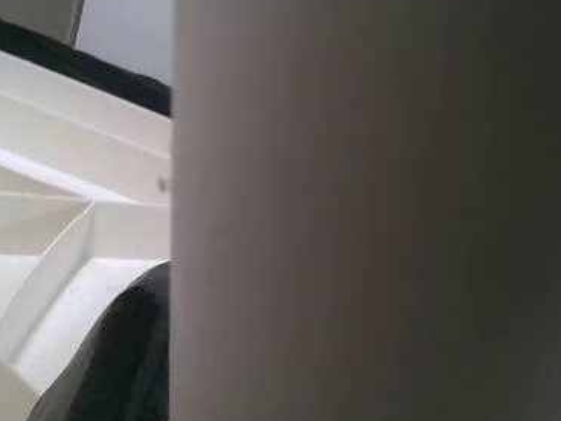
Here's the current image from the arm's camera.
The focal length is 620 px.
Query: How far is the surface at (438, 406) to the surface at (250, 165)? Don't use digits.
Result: one inch
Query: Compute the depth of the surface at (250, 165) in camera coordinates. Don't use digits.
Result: two inches
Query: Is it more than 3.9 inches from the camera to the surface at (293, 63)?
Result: no
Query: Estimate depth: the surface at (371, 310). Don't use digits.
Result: two inches
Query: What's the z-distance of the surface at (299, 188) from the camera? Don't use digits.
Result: two inches
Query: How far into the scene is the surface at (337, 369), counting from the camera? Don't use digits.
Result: two inches
